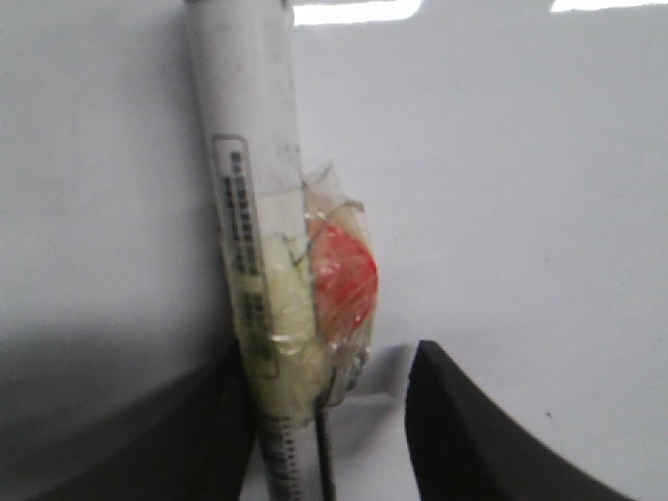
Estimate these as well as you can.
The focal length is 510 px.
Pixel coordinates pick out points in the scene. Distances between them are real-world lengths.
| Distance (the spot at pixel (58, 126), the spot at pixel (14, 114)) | 7 mm. |
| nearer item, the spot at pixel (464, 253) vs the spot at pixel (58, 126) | The spot at pixel (58, 126). |
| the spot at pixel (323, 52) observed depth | 97 mm. |
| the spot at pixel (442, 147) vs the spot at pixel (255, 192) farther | The spot at pixel (442, 147). |
